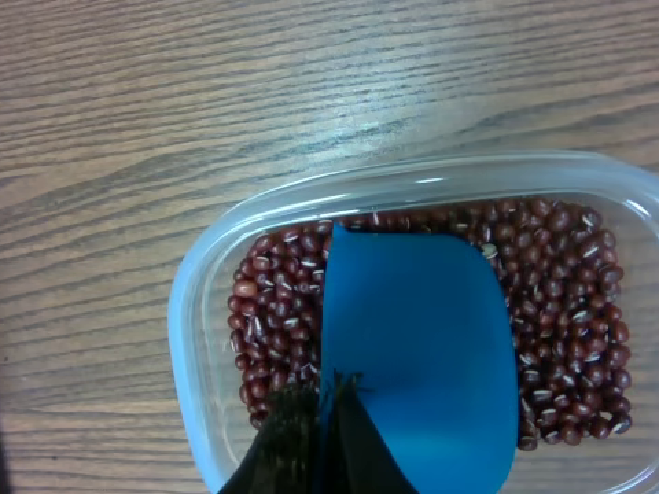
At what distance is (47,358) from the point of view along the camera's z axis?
8.94 inches

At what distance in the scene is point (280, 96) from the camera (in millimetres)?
194

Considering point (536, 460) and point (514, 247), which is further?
point (536, 460)

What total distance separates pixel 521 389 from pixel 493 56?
13.2 centimetres

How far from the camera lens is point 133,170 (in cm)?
20.7

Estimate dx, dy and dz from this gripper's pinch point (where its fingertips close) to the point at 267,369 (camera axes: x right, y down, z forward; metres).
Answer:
(-0.022, 0.009, 0.064)

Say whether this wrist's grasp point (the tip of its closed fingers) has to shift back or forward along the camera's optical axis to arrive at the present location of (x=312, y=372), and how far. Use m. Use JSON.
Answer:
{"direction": "forward", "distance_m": 0.062}

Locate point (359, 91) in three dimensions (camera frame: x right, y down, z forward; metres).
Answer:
(0.013, -0.067, 0.190)

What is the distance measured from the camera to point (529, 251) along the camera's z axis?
0.508 ft

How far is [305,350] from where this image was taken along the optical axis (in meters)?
0.157

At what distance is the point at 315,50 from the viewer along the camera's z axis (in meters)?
0.190

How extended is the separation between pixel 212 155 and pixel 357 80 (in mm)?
73

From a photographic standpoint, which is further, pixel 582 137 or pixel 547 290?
pixel 582 137

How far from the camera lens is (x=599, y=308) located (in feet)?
0.503

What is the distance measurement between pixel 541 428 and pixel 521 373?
0.021 m

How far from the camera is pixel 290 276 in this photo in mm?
154

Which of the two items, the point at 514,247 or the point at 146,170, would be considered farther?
the point at 146,170

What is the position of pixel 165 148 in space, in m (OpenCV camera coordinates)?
(-0.075, -0.045, 0.204)

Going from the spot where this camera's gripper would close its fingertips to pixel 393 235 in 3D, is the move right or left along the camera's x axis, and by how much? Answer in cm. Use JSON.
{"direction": "right", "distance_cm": 2.1}

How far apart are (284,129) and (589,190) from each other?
0.403ft

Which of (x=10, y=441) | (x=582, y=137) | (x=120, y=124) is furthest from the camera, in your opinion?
(x=10, y=441)

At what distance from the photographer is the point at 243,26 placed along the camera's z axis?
19.2 cm

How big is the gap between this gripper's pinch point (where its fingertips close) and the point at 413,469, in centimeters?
3.3

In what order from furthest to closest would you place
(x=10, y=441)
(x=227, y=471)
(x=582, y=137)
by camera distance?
(x=10, y=441) > (x=582, y=137) > (x=227, y=471)

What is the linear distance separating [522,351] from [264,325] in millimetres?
94

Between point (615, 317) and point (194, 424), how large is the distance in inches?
5.74

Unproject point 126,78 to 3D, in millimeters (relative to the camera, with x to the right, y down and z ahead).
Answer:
(-92, -77, 201)
